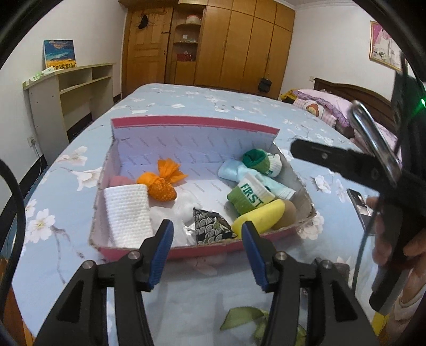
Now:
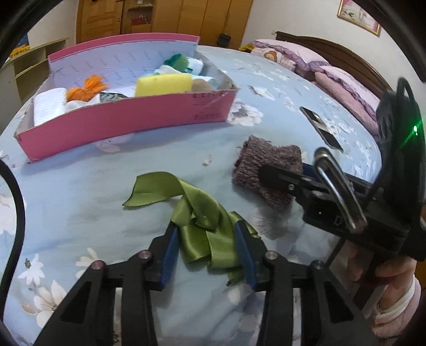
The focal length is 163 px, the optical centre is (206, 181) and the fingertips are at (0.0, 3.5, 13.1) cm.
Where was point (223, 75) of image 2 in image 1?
[301, 187]
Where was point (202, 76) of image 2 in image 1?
[284, 188]
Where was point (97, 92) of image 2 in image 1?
[176, 185]
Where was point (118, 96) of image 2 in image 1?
[218, 222]
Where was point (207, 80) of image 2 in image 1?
[291, 197]
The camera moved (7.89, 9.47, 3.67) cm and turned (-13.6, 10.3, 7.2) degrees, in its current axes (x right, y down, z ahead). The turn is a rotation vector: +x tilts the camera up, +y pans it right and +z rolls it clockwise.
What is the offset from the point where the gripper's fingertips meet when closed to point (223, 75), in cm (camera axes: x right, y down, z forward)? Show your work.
In image 1: (301, 187)
Lens distortion: too large to triangulate
Depth by eye ≈ 20.8 cm
Right of the camera ≈ 2.6 cm
Down from the camera ≈ -16.0 cm
Offset = (right, down, depth) - fingertips = (2.6, -16.0, 20.8) - (0.0, 3.5, 13.1) = (2.6, -19.5, 7.7) cm
Between the fingers? no
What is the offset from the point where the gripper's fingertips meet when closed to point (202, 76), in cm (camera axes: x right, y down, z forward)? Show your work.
In image 1: (284, 188)
Lens distortion: too large to triangulate
Depth by eye ≈ 19.7 cm
Right of the camera ≈ -0.5 cm
Down from the camera ≈ -14.9 cm
Offset = (right, down, depth) - fingertips = (-0.5, -14.9, 19.7) - (0.0, 3.5, 13.1) = (-0.5, -18.4, 6.6) cm
Between the fingers? no
